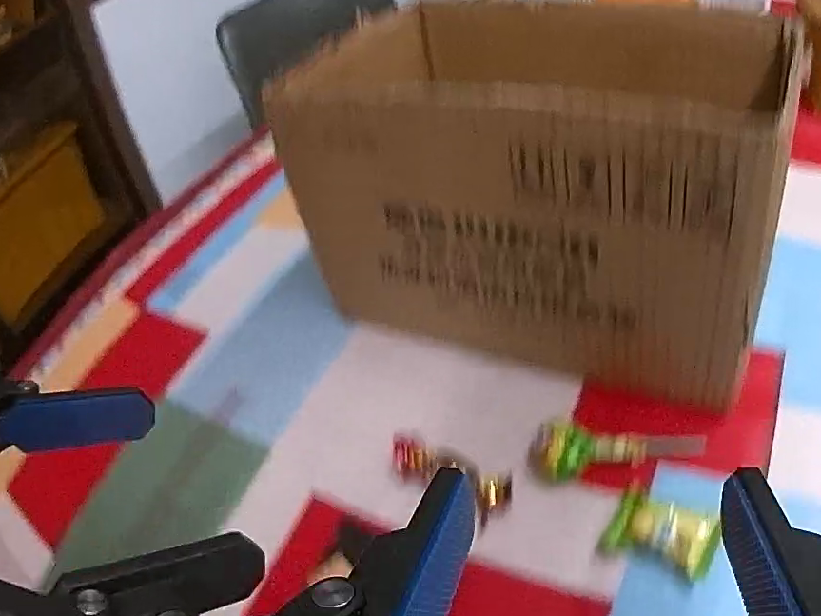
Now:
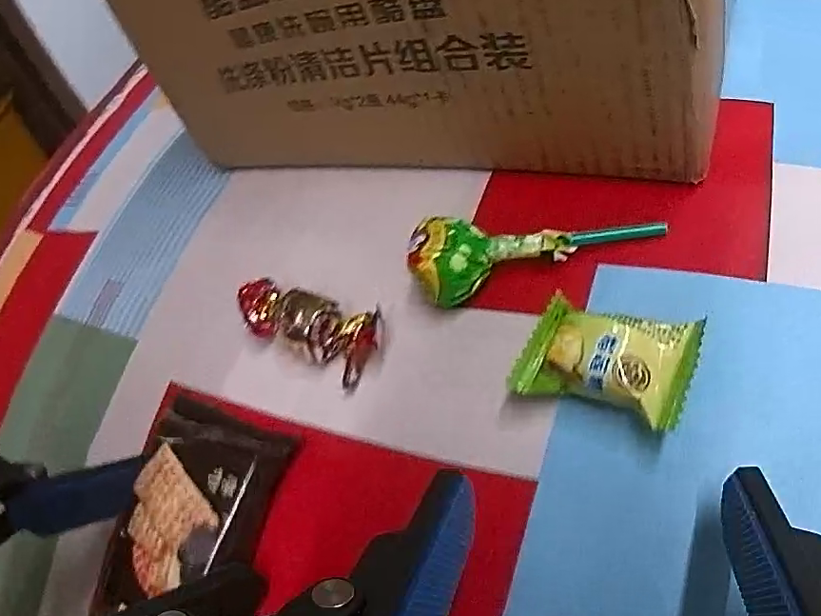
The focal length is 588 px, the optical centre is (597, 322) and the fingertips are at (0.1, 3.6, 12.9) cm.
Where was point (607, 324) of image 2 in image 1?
[665, 512]
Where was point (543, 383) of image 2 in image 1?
[623, 543]
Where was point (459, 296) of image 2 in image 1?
[568, 478]
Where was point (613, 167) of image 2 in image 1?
[673, 396]
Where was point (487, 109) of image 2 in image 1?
[596, 346]
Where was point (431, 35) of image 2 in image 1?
[570, 297]
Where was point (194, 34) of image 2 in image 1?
[369, 227]
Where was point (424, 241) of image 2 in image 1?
[549, 443]
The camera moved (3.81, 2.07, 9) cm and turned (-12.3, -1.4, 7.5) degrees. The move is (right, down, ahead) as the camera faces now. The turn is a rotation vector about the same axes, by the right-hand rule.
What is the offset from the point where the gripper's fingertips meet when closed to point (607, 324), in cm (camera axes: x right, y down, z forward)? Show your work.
Same point in image 1: (665, 512)
Lens distortion: too large to triangulate
Depth by eye: about 14.5 cm
Right of the camera = (x - centre x) * depth / focal length = (607 - 597) * 14.5 / 588 = 0.2 cm
Down from the camera = (y - centre y) * depth / focal length = (324 - 322) * 14.5 / 588 = 0.0 cm
From the fingertips = (right, down, depth) - fingertips = (0.2, 0.0, 14.5) - (0.1, 3.6, 12.9) = (0.1, -3.6, 1.6) cm
Between the fingers? no
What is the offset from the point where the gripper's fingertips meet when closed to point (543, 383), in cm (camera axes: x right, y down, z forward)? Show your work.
Same point in image 1: (623, 543)
Lens distortion: small
Corrected for the turn = (623, 543) rotated by (12.3, 1.4, -7.5) degrees = (655, 403)
Parallax in x = 655 - 543 = 112 px
Pixels from centre = 655 - 597 = 58 px
Depth = (focal length * move right - pixels from centre * move ahead) / parallax = (588 * 3.81 - 58 * 9) / 112 = (2240.28 - 522) / 112 = 1718.28 / 112 = 15.3 cm
Right of the camera = (x - centre x) * depth / focal length = (543 - 597) * 15.3 / 588 = -1.4 cm
Down from the camera = (y - centre y) * depth / focal length = (383 - 322) * 15.3 / 588 = 1.6 cm
From the fingertips = (right, down, depth) - fingertips = (-1.4, 1.6, 15.3) - (0.1, 3.6, 12.9) = (-1.5, -2.0, 2.4) cm
Between the fingers? no
